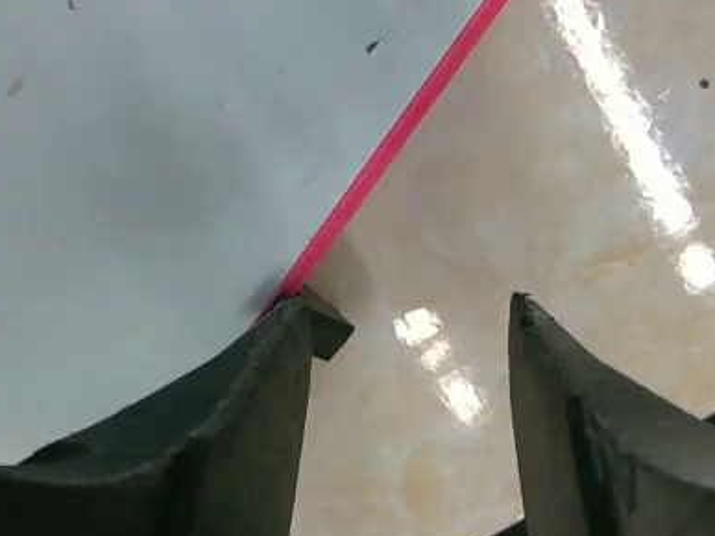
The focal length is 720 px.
farther of the surface at (562, 26) and the surface at (619, 446) ... The surface at (562, 26)
distance from camera to the surface at (446, 390) ... 9 in
true distance the surface at (619, 446) to the surface at (446, 390) ... 6 in
the surface at (562, 26) to the surface at (492, 274) dist ... 3 in
camera-to-surface at (507, 60) distance ... 8 in
point-to-point distance the surface at (507, 60)–the surface at (708, 435) ... 6 in
